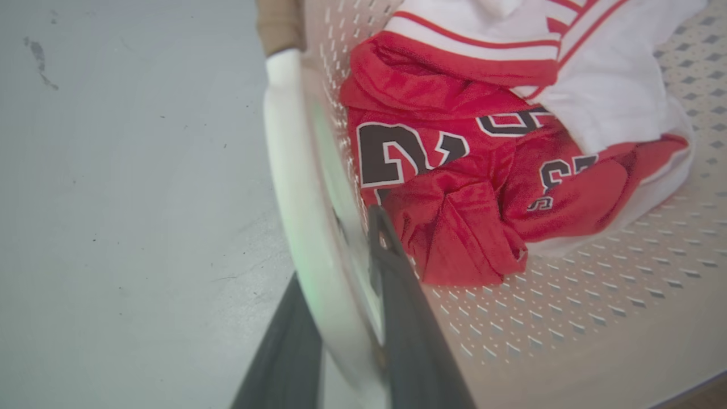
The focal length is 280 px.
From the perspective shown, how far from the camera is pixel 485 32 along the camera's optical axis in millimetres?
160

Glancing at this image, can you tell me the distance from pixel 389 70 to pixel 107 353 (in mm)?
340

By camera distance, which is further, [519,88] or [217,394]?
[217,394]

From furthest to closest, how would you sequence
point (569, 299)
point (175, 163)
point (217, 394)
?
1. point (217, 394)
2. point (175, 163)
3. point (569, 299)

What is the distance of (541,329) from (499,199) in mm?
90

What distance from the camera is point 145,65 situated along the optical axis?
195mm

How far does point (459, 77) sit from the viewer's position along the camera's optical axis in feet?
0.563

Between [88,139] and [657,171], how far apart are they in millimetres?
428

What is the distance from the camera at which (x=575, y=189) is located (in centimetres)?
18.4

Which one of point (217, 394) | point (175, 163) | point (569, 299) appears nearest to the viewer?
point (569, 299)

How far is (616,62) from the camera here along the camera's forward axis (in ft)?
0.563

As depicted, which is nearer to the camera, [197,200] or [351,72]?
[351,72]

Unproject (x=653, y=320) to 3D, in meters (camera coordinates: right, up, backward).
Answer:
(0.156, -0.067, -0.139)

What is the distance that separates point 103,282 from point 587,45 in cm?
40.3

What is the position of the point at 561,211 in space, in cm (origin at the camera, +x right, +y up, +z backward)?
(13.9, -1.0, -19.0)

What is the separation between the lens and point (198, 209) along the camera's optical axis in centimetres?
22.0

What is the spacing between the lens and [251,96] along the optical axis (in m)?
0.207

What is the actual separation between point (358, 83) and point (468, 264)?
0.471 feet

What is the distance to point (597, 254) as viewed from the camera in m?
0.191

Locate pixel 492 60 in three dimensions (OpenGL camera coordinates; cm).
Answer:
(7.8, 8.2, -16.4)

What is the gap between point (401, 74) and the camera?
0.166 meters

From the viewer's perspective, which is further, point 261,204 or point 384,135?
point 261,204

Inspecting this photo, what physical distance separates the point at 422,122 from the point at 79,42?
0.254 m
